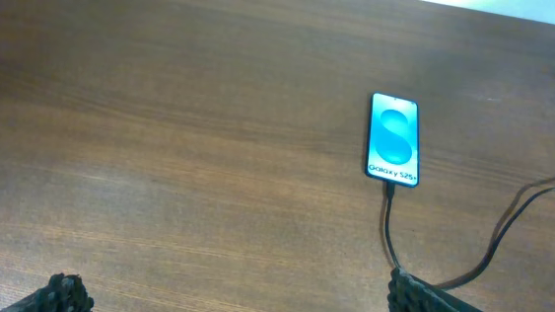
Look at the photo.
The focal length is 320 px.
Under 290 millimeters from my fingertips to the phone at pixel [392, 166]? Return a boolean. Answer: False
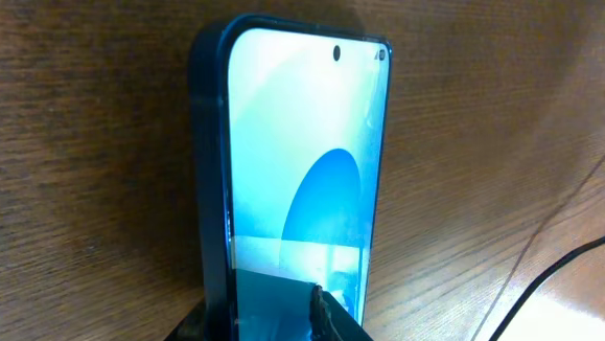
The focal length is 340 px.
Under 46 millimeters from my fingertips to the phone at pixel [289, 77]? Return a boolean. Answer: False
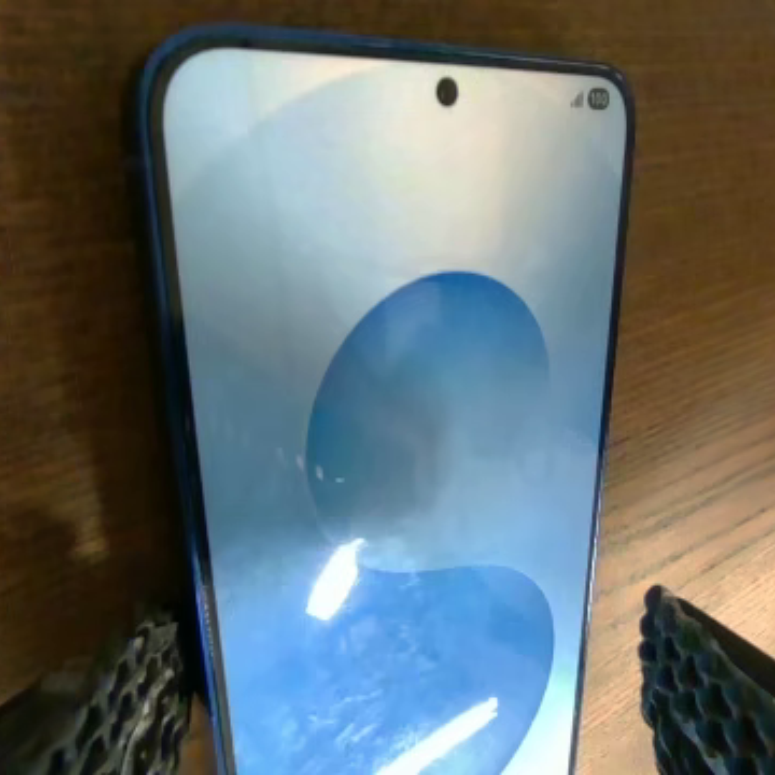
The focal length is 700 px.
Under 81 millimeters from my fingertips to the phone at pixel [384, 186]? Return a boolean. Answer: True
